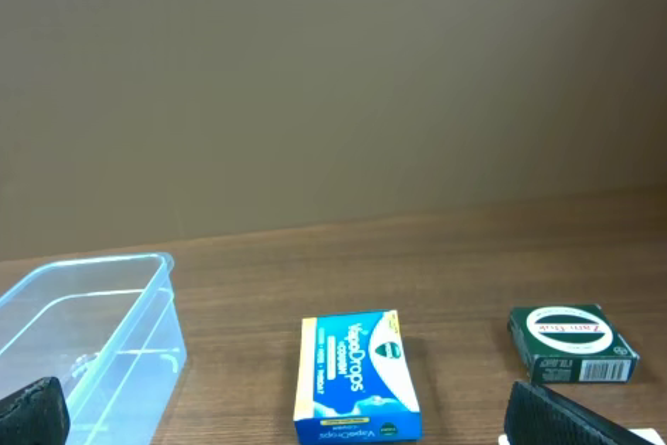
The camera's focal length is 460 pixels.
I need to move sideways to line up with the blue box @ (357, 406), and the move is 3.7 centimetres right.
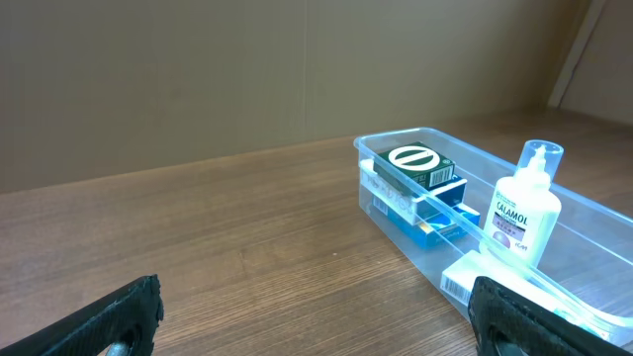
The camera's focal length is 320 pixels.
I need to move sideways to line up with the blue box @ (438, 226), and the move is 11.6 centimetres right.
